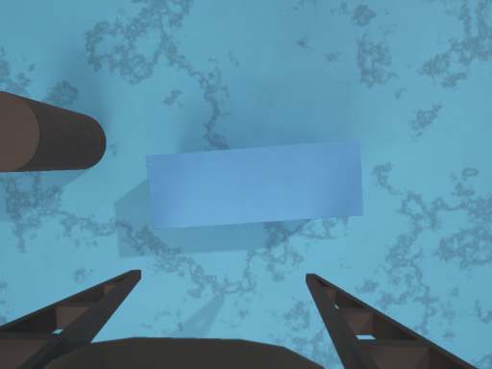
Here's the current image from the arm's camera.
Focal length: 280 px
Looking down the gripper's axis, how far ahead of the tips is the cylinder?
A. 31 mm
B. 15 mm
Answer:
B
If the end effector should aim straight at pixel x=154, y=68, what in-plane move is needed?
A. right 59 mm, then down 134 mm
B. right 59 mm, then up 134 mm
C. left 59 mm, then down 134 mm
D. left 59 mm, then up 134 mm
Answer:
D
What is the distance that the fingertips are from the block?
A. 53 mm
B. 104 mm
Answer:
A
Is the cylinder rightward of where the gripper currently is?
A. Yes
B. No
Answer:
B
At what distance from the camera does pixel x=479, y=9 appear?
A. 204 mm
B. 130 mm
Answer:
A
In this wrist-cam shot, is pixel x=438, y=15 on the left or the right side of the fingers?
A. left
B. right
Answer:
B
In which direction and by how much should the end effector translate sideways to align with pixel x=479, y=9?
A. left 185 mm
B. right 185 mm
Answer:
B
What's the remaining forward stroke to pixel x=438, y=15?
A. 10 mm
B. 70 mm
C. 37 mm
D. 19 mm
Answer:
B
